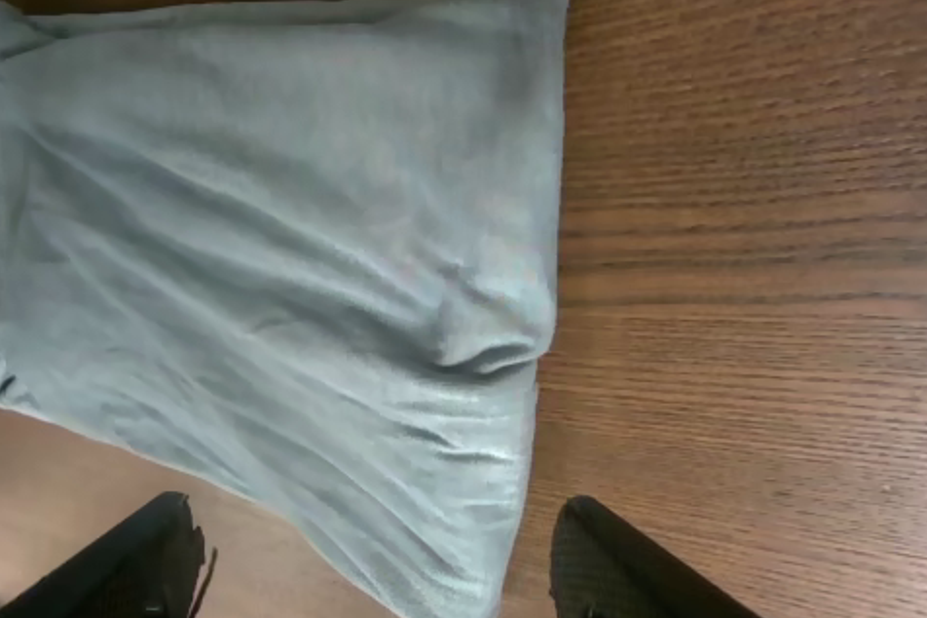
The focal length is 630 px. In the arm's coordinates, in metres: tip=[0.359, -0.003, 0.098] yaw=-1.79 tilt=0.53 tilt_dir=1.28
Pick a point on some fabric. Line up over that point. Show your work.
Fabric: pixel (209, 201)
Where the gripper would land: (556, 303)
Gap right in the image ~ -0.121 m
Gap up in the image ~ 0.013 m
Image right, in the arm's axes = (cos(yaw), sin(yaw)) = (cos(-1.79), sin(-1.79)) = (-0.217, -0.976)
Image up, in the arm's axes = (-sin(yaw), cos(yaw)) = (0.976, -0.217)
Move = gap right * image right + gap up * image up = -0.121 * (-0.217, -0.976) + 0.013 * (0.976, -0.217) = (0.039, 0.115) m
New position = tip + move = (0.359, -0.003) + (0.039, 0.115) = (0.398, 0.112) m
Distance to move = sqrt(0.039**2 + 0.115**2) = 0.121 m
Lined up to begin with (within 0.02 m)? 0.121 >= 0.02, so no
